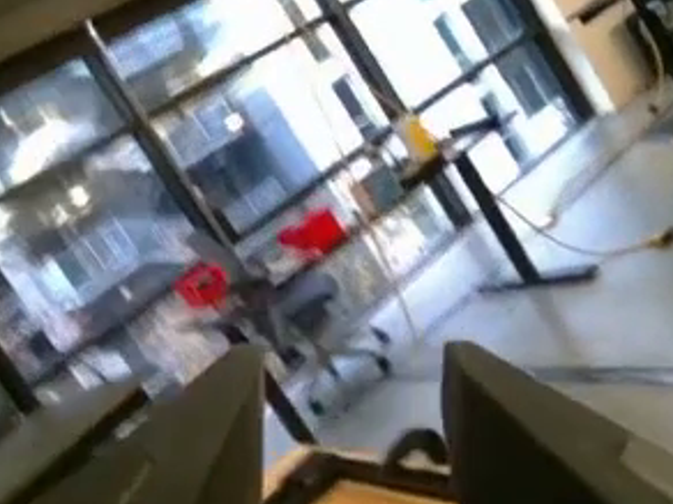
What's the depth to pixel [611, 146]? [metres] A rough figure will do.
It's about 5.0 meters away.
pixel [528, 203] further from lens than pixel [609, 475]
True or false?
true
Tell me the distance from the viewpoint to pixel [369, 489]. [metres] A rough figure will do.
Around 0.8 meters.
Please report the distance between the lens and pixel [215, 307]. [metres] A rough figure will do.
Pixel [215, 307] sits about 2.9 meters away.
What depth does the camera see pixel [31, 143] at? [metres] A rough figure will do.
3.8 meters.
